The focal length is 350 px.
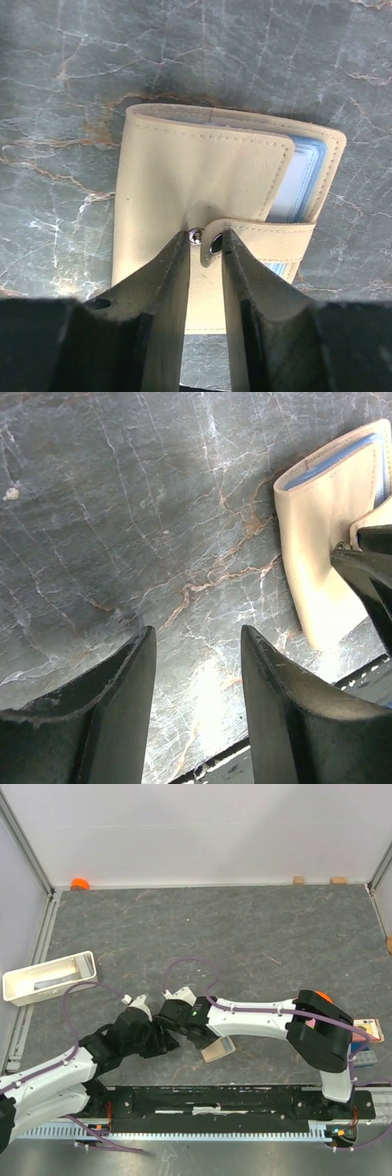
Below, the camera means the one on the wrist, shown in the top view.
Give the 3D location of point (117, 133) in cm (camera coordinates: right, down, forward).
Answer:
(-3.0, -2.4, 13.6)

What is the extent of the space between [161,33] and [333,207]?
0.118 m

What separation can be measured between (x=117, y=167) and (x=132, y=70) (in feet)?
0.125

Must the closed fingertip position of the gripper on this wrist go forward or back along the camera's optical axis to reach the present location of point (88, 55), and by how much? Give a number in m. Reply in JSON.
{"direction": "back", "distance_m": 0.029}

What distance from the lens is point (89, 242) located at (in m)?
0.159

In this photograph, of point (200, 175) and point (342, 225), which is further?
point (342, 225)

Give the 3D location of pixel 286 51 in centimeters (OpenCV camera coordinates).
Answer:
(3.5, -5.5, 13.4)

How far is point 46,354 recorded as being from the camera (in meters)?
0.033

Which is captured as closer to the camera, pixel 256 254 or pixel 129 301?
pixel 129 301

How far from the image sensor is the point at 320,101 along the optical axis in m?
0.147

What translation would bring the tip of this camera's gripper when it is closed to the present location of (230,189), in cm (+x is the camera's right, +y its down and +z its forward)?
(1.1, -2.0, -0.8)

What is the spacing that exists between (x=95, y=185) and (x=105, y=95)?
0.123 feet

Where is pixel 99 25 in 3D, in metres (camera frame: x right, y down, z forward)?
(-0.031, -0.056, 0.117)

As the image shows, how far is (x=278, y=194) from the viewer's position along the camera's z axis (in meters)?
0.149

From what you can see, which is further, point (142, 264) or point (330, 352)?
point (142, 264)

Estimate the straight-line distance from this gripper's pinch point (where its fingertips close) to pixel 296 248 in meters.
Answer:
0.045

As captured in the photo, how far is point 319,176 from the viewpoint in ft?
0.494

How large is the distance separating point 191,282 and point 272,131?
7.9cm

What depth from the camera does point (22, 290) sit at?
0.165 meters

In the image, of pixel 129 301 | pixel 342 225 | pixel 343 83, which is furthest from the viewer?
pixel 342 225

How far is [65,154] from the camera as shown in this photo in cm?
13.6

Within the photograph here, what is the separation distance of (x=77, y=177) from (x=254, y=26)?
0.290 feet

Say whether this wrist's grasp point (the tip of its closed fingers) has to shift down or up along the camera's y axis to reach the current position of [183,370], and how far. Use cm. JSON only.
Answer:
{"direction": "down", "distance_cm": 9.3}

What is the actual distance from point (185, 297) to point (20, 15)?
11.9cm

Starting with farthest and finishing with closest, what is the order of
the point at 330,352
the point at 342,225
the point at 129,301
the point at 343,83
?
the point at 342,225 → the point at 343,83 → the point at 129,301 → the point at 330,352

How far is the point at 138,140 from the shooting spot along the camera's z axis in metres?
0.127

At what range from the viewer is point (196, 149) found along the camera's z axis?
0.131 metres
